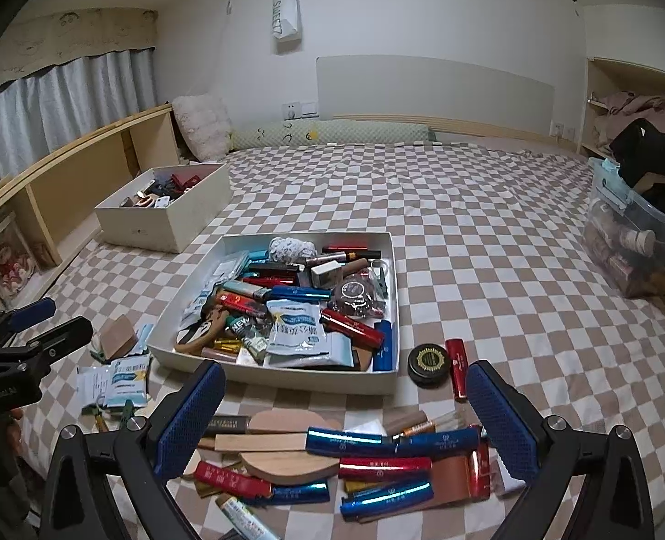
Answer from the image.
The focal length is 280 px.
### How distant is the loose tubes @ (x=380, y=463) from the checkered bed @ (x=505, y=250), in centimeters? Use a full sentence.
The actual distance between the checkered bed @ (x=505, y=250) and the loose tubes @ (x=380, y=463) is close to 44.4cm.

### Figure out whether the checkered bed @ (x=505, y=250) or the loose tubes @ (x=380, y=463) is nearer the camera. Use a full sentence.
In this photo, of the loose tubes @ (x=380, y=463) and the checkered bed @ (x=505, y=250), the one closer to the camera is the loose tubes.

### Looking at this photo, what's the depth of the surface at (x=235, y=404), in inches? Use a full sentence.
The distance from the camera to the surface at (x=235, y=404) is 11.1in.

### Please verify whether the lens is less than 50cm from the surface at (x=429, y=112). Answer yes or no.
no

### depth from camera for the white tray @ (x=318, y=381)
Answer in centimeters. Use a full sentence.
The distance from the camera to the white tray @ (x=318, y=381) is 27.1cm.

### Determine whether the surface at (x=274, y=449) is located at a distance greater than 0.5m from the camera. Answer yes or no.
no

